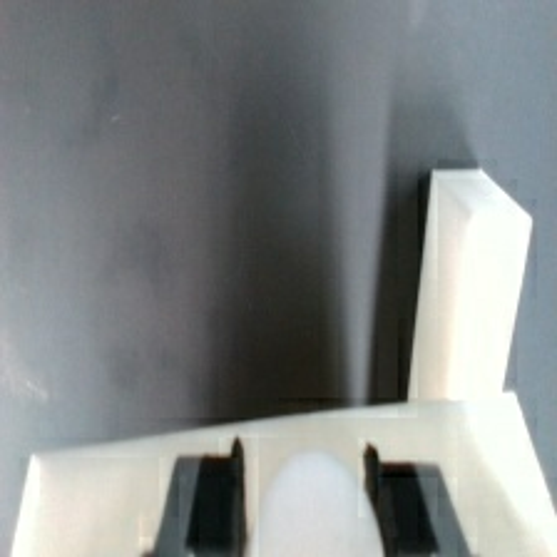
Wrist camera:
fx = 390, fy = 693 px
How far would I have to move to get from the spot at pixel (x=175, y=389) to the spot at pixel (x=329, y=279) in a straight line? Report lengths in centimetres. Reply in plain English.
Measured point to point, the spot at pixel (x=175, y=389) and the spot at pixel (x=329, y=279) are 6.9 cm apart.

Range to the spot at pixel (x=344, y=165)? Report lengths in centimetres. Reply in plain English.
The range from the camera to the spot at pixel (x=344, y=165) is 14.8 cm.

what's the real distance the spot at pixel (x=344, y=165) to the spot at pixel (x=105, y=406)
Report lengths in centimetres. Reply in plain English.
Measured in 3D, the distance from the spot at pixel (x=344, y=165) to the spot at pixel (x=105, y=406) is 11.1 cm.

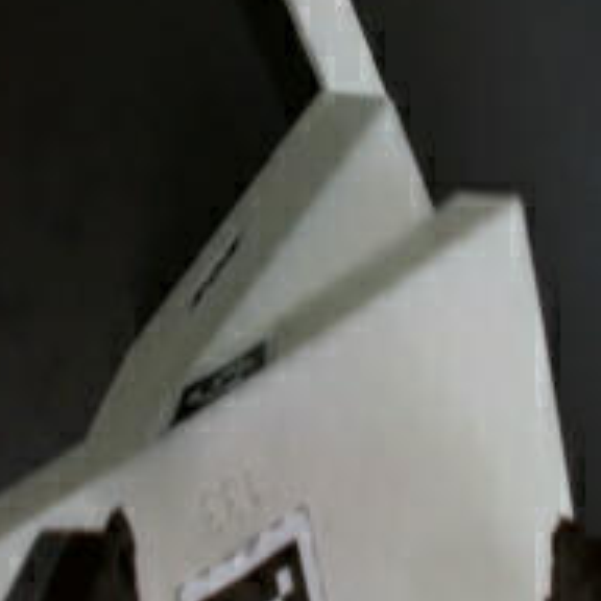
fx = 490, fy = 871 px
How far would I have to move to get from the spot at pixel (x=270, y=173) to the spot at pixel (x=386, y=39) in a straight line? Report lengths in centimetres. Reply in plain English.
Measured point to point, the spot at pixel (x=270, y=173) and the spot at pixel (x=386, y=39) are 7.8 cm apart.

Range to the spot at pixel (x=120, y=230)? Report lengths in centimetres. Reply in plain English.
The range from the camera to the spot at pixel (x=120, y=230) is 24.7 cm.

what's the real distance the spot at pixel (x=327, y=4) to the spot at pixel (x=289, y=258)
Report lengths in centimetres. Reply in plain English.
Measured in 3D, the distance from the spot at pixel (x=327, y=4) to the spot at pixel (x=289, y=258) is 11.5 cm.

